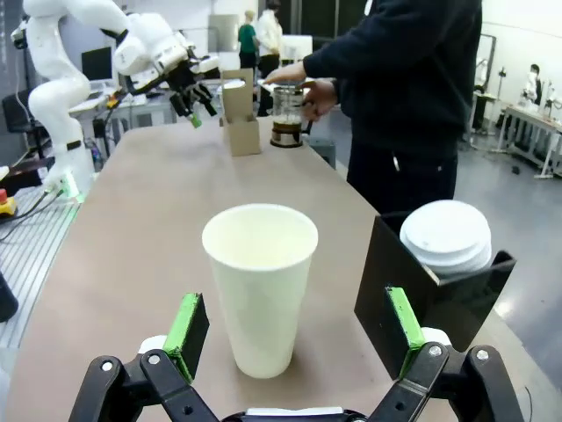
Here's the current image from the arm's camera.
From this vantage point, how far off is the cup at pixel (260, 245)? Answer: It's 28cm away.
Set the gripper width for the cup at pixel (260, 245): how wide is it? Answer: Just about 7cm.
